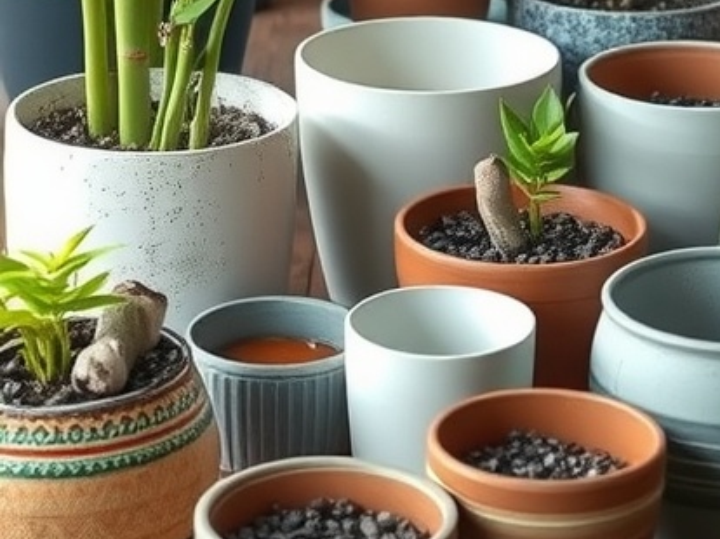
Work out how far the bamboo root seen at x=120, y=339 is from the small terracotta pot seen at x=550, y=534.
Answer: 23 cm
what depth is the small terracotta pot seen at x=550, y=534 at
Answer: 148 cm
